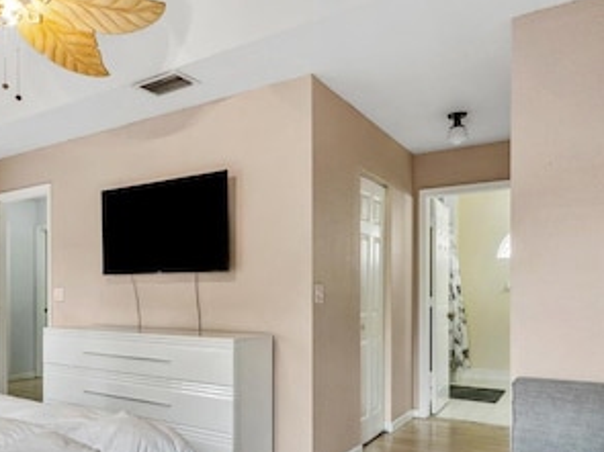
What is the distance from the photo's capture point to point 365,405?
406 cm

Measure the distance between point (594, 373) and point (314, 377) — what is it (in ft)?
4.17

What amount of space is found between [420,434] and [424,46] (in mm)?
2909

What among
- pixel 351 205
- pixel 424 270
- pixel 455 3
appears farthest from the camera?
pixel 424 270

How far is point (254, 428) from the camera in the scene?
295cm

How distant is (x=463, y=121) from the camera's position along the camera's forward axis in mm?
4293

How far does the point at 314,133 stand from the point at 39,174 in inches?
94.5

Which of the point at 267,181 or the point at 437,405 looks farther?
the point at 437,405

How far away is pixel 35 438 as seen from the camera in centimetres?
145

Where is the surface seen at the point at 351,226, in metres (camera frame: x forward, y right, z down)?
(3.81, 0.28, 0.02)

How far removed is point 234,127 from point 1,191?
2.46m

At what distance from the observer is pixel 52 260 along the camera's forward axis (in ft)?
13.5

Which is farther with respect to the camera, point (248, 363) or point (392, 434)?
point (392, 434)

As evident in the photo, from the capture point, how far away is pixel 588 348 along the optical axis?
260 centimetres

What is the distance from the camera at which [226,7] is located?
279 cm

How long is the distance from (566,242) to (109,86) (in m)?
2.48

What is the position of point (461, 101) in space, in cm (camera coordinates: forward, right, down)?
(390, 93, -75)

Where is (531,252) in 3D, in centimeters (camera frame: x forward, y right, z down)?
(275, 97, 15)

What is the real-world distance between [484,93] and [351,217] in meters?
1.04

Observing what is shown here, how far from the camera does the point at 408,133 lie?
15.1 feet

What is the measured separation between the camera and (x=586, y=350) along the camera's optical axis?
8.53ft

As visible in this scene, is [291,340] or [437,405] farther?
[437,405]

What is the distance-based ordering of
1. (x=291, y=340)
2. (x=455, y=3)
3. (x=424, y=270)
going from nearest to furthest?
1. (x=455, y=3)
2. (x=291, y=340)
3. (x=424, y=270)
